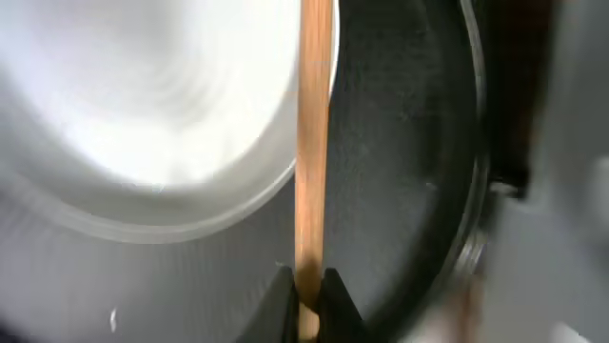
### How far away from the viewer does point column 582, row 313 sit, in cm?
around 11.2 centimeters

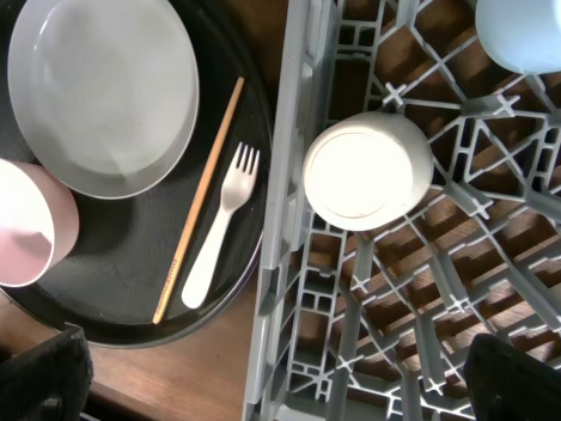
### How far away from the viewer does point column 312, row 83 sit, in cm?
around 22.6 centimeters

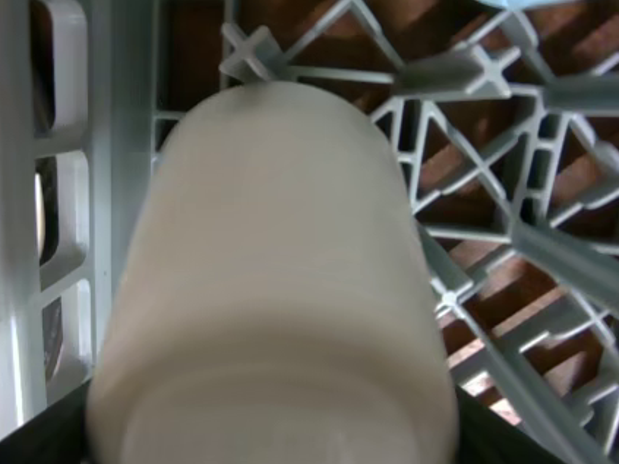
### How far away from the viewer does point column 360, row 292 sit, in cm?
around 7.1 centimeters

